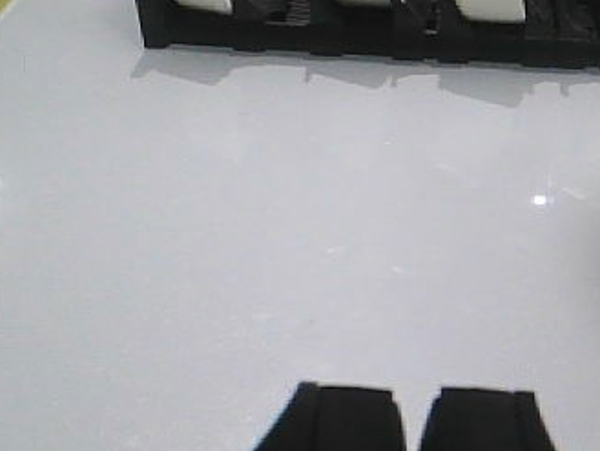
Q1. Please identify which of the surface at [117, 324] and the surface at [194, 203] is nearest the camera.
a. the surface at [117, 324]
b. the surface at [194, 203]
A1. a.

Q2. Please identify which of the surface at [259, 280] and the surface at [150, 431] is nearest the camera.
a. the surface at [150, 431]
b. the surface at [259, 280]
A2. a.

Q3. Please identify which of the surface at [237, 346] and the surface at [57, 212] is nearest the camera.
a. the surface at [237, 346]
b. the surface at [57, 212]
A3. a.

